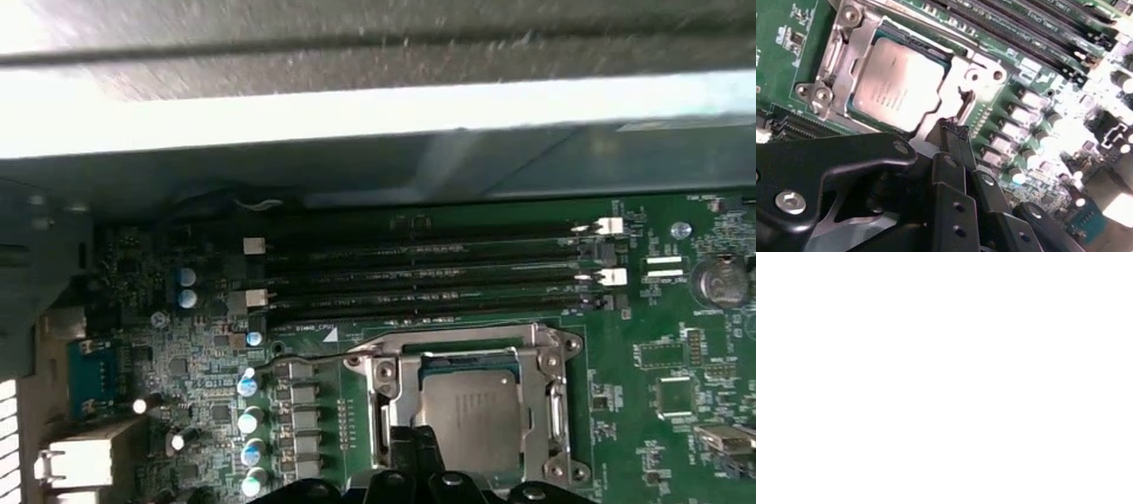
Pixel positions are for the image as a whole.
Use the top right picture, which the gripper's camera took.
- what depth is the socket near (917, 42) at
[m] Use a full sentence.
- The distance between the lens and the socket near (917, 42) is 0.171m.
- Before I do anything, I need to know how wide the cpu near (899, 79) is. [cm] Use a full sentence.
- The physical width of the cpu near (899, 79) comes out to 4.4cm.
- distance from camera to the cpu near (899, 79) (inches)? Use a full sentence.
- From where the picture was taken, the cpu near (899, 79) is about 6.9in away.
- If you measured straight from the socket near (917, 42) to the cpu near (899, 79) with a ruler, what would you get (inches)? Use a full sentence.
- Between the socket near (917, 42) and the cpu near (899, 79), the distance is 0.8in.
